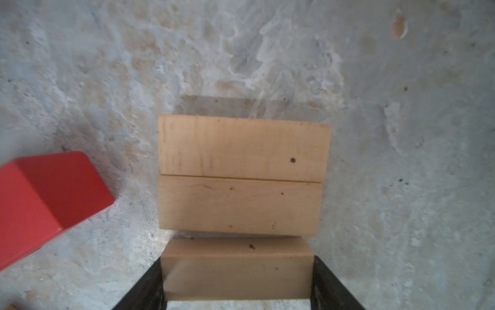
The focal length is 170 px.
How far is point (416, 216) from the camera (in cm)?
9.7
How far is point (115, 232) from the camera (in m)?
0.098
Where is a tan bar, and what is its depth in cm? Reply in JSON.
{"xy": [235, 257], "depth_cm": 8.3}
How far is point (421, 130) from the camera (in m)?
0.089
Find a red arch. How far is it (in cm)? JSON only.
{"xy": [48, 198], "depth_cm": 6.5}
